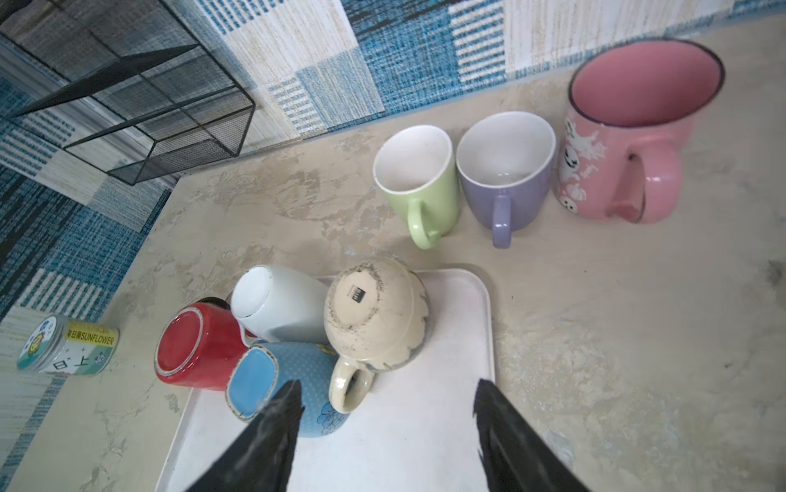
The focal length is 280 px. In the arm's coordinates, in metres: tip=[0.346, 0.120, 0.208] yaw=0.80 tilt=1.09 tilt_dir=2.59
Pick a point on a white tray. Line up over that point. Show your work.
White tray: pixel (405, 443)
Where the gripper would land: (474, 424)
Error right in the image ≈ -0.066 m
Error up in the image ≈ -0.014 m
Image right, in the arm's axes = (cos(yaw), sin(yaw)) = (cos(0.80), sin(0.80)) = (0.697, 0.717)
Image up, in the arm's axes = (-sin(yaw), cos(yaw)) = (-0.717, 0.697)
Move = error right · image right + error up · image up = -0.066 · (0.697, 0.717) + (-0.014) · (-0.717, 0.697) = (-0.036, -0.057) m
New position = tip + move = (0.346, 0.120) + (-0.036, -0.057) = (0.310, 0.063) m
Distance to move = √((-0.036)² + (-0.057)²) = 0.067 m
Lined up before moving (within 0.02 m)? 0.067 ≥ 0.02, so no
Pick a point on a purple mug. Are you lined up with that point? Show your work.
Purple mug: pixel (517, 192)
Where the gripper would land: (474, 424)
Error right in the image ≈ 0.074 m
Error up in the image ≈ 0.160 m
Image right, in the arm's axes = (cos(yaw), sin(yaw)) = (cos(0.80), sin(0.80)) = (0.697, 0.717)
Image up, in the arm's axes = (-sin(yaw), cos(yaw)) = (-0.717, 0.697)
Move = error right · image right + error up · image up = 0.074 · (0.697, 0.717) + 0.160 · (-0.717, 0.697) = (-0.063, 0.165) m
New position = tip + move = (0.346, 0.120) + (-0.063, 0.165) = (0.283, 0.285) m
Distance to move = √((-0.063)² + 0.165²) = 0.177 m
Lined up (within 0.02 m)? 0.177 ≥ 0.02, so no
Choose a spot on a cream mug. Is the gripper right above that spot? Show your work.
Cream mug: pixel (378, 325)
Where the gripper would land: (474, 424)
Error right in the image ≈ -0.056 m
Error up in the image ≈ 0.063 m
Image right, in the arm's axes = (cos(yaw), sin(yaw)) = (cos(0.80), sin(0.80)) = (0.697, 0.717)
Image up, in the arm's axes = (-sin(yaw), cos(yaw)) = (-0.717, 0.697)
Move = error right · image right + error up · image up = -0.056 · (0.697, 0.717) + 0.063 · (-0.717, 0.697) = (-0.084, 0.004) m
New position = tip + move = (0.346, 0.120) + (-0.084, 0.004) = (0.262, 0.124) m
Distance to move = √((-0.084)² + 0.004²) = 0.084 m
Lined up (within 0.02 m)? 0.084 ≥ 0.02, so no
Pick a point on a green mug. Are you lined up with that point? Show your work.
Green mug: pixel (418, 159)
Where the gripper would land: (474, 424)
Error right in the image ≈ -0.012 m
Error up in the image ≈ 0.236 m
Image right, in the arm's axes = (cos(yaw), sin(yaw)) = (cos(0.80), sin(0.80)) = (0.697, 0.717)
Image up, in the arm's axes = (-sin(yaw), cos(yaw)) = (-0.717, 0.697)
Move = error right · image right + error up · image up = -0.012 · (0.697, 0.717) + 0.236 · (-0.717, 0.697) = (-0.178, 0.156) m
New position = tip + move = (0.346, 0.120) + (-0.178, 0.156) = (0.168, 0.276) m
Distance to move = √((-0.178)² + 0.156²) = 0.237 m
Lined up (within 0.02 m)? 0.237 ≥ 0.02, so no
